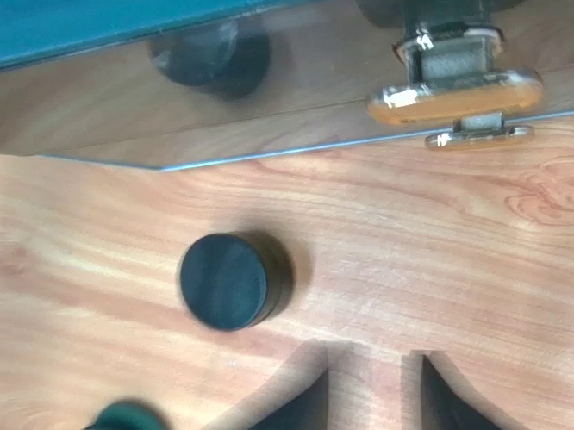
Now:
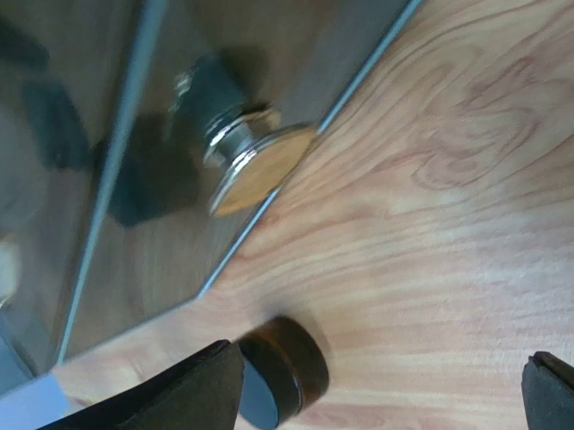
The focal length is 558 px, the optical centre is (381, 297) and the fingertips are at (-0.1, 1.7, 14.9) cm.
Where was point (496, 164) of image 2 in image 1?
[573, 223]
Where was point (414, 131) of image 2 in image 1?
[528, 172]
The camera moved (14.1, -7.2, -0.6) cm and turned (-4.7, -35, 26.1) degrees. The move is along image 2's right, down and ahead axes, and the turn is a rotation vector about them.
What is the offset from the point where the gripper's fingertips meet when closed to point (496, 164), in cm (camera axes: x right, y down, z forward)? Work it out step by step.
Same point in image 1: (573, 223)
Lens distortion: small
Without the rotation = (573, 223) rotated by (4.7, 35, -26.1) degrees = (1024, -110)
Disparity in x = 1024 - 496 = 528 px
Pixels from centre = 1024 - 381 = 643 px
Depth = (focal length * move right - pixels from centre * move ahead) / disparity = (558 * 14.1 - 643 * (-0.6)) / 528 = (7867.8 - (-385.8)) / 528 = 8253.6 / 528 = 15.6 cm
Right of the camera = (x - centre x) * depth / focal length = (496 - 381) * 15.6 / 558 = 3.2 cm
Down from the camera = (y - centre y) * depth / focal length = (164 - 297) * 15.6 / 558 = -3.7 cm
From the fingertips = (right, down, depth) - fingertips = (3.2, -3.7, 15.6) - (-0.1, 1.7, 14.9) = (3.3, -5.4, 0.7) cm
Between the fingers? no
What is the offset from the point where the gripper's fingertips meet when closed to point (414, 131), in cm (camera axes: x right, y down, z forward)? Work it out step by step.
Same point in image 1: (528, 172)
Lens distortion: small
Without the rotation = (528, 172) rotated by (4.7, 35, -26.1) degrees = (895, -120)
Disparity in x = 895 - 414 = 481 px
Pixels from centre = 895 - 381 = 514 px
Depth = (focal length * move right - pixels from centre * move ahead) / disparity = (558 * 14.1 - 514 * (-0.6)) / 481 = (7867.8 - (-308.4)) / 481 = 8176.2 / 481 = 17.0 cm
Right of the camera = (x - centre x) * depth / focal length = (414 - 381) * 17.0 / 558 = 1.0 cm
Down from the camera = (y - centre y) * depth / focal length = (131 - 297) * 17.0 / 558 = -5.1 cm
From the fingertips = (right, down, depth) - fingertips = (1.0, -5.1, 17.0) - (-0.1, 1.7, 14.9) = (1.1, -6.8, 2.1) cm
Between the fingers? no
